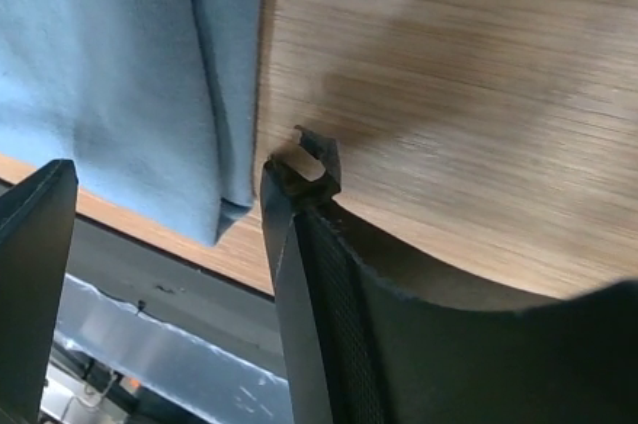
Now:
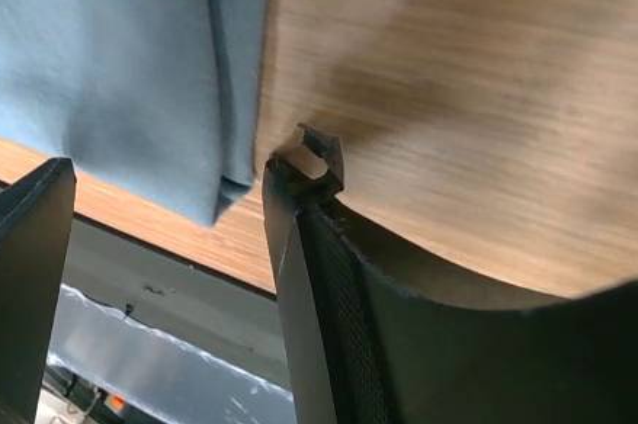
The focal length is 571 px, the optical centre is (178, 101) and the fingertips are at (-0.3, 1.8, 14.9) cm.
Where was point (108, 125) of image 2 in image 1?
[110, 153]
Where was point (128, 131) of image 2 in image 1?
[129, 160]
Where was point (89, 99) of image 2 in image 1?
[94, 130]
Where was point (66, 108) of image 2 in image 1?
[72, 138]
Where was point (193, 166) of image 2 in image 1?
[194, 196]
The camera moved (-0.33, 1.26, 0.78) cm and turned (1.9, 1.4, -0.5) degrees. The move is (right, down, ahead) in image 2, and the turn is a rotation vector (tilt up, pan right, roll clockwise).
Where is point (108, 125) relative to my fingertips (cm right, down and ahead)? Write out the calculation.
In image 1: (110, 153)
Lens distortion: small
With the camera's turn undone = (110, 153) rotated by (-1.9, -1.4, 0.5) degrees = (95, 172)
Parallax in y = 172 - 125 = 47 px
Pixels from centre = 172 - 101 = 71 px
Depth = (focal length · move down - pixels from centre · move ahead) / parallax = (571 · 1.26 - 71 · 0.78) / 47 = (719.46 - 55.38) / 47 = 664.08 / 47 = 14.1 cm
Right of the camera = (x - centre x) · depth / focal length = (108 - 178) · 14.1 / 571 = -1.7 cm
Down from the camera = (y - centre y) · depth / focal length = (125 - 101) · 14.1 / 571 = 0.6 cm
From the fingertips = (right, down, depth) - fingertips = (-1.7, 0.6, 14.1) - (-0.3, 1.8, 14.9) = (-1.4, -1.2, -0.8) cm
Between the fingers? maybe
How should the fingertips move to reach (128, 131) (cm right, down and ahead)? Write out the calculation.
In image 1: (129, 160)
Lens distortion: small
With the camera's turn undone = (129, 160) rotated by (-1.9, -1.4, 0.5) degrees = (114, 179)
Parallax in y = 179 - 131 = 48 px
Pixels from centre = 179 - 101 = 78 px
Depth = (focal length · move down - pixels from centre · move ahead) / parallax = (571 · 1.26 - 78 · 0.78) / 48 = (719.46 - 60.84) / 48 = 658.62 / 48 = 13.7 cm
Right of the camera = (x - centre x) · depth / focal length = (128 - 178) · 13.7 / 571 = -1.2 cm
Down from the camera = (y - centre y) · depth / focal length = (131 - 101) · 13.7 / 571 = 0.7 cm
From the fingertips = (right, down, depth) - fingertips = (-1.2, 0.7, 13.7) - (-0.3, 1.8, 14.9) = (-0.9, -1.1, -1.2) cm
Between the fingers? maybe
